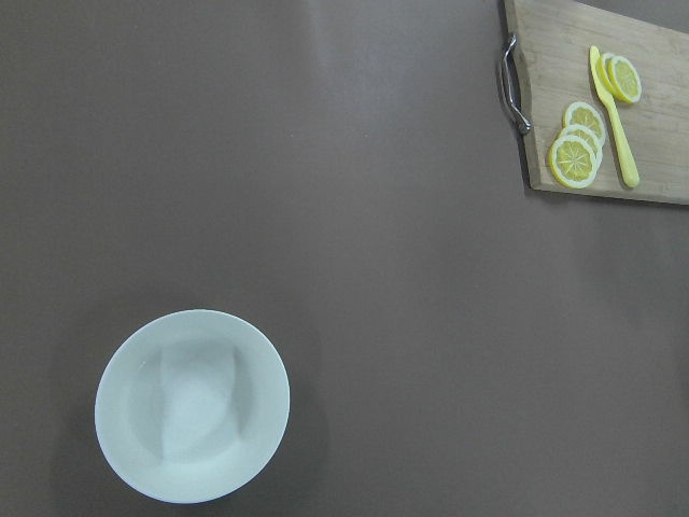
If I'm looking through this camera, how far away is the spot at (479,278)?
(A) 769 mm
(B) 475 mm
B
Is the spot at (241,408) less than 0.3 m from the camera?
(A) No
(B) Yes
A
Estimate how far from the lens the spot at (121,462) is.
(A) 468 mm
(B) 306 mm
B
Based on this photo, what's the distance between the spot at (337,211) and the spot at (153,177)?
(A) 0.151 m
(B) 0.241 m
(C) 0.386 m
A
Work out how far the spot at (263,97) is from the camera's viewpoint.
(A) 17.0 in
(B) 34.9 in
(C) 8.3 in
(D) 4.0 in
A
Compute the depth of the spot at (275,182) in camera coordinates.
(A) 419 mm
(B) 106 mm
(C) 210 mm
A
